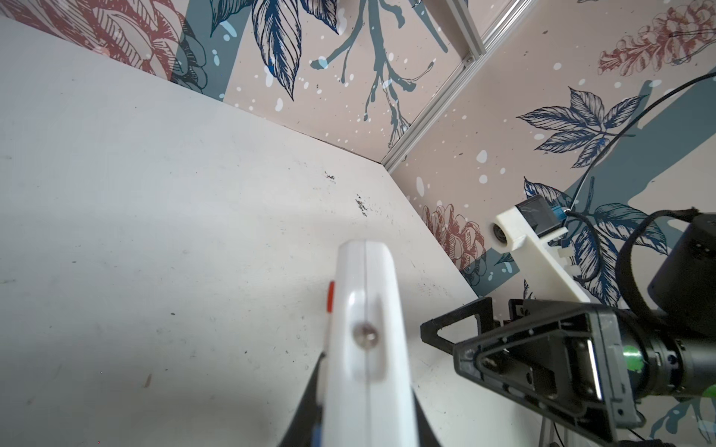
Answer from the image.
Query: Along the viewing direction, how far away is pixel (96, 143) (cm)?
Result: 25.9
Query: Which is closer to the camera if you compare pixel (102, 71) and pixel (480, 73)?
Result: pixel (102, 71)
Query: Which one is farther, camera-wise: pixel (499, 160) or pixel (206, 158)?
Result: pixel (499, 160)
Query: How far is pixel (157, 300) from where the picture was taken (cm)?
Result: 20.6
Query: How far away from the viewer does pixel (612, 137) sit (cm)?
Result: 54.3
